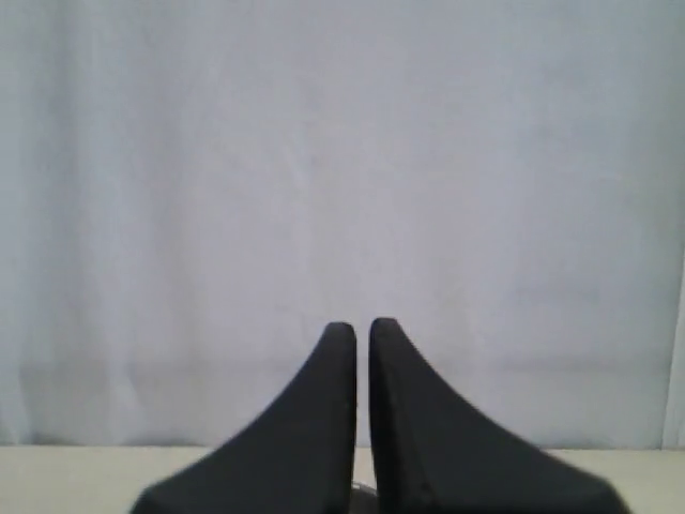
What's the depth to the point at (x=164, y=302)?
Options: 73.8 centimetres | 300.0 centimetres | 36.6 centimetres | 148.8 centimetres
73.8 centimetres

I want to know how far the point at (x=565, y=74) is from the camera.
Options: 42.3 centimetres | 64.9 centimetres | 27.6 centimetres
64.9 centimetres

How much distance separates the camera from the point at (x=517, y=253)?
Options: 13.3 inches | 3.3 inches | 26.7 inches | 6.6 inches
26.7 inches

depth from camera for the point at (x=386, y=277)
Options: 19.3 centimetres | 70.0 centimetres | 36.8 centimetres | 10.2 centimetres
70.0 centimetres

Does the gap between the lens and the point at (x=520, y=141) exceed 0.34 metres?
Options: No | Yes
Yes

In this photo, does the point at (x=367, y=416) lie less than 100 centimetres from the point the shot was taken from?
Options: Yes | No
Yes

